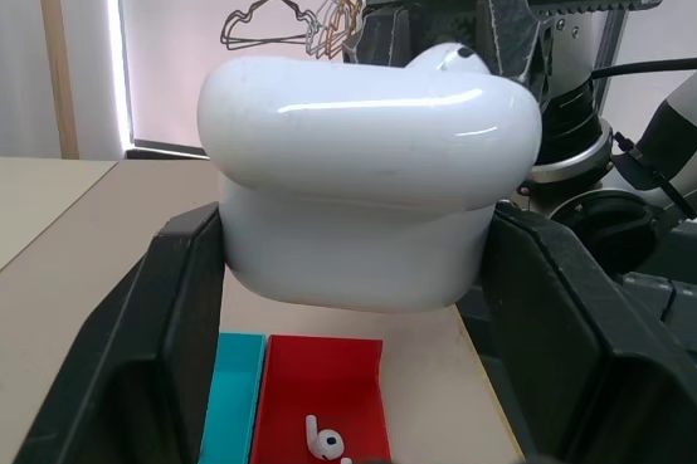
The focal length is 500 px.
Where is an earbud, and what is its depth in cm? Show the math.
Location: (323, 443)
Endpoints: (307, 437), (341, 437)
Span in the image = 341 − 307 = 34 px
Real span ≈ 1.8 cm
Distance = focal length × real span ÷ span in the image = 500 × 1.8 ÷ 34 = 26.5 cm
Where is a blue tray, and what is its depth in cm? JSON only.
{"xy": [229, 423], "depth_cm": 28.3}
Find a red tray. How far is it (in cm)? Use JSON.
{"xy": [346, 401], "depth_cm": 29.8}
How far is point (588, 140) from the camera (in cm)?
29.1
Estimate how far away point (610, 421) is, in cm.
6.3
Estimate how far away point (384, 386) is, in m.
0.31
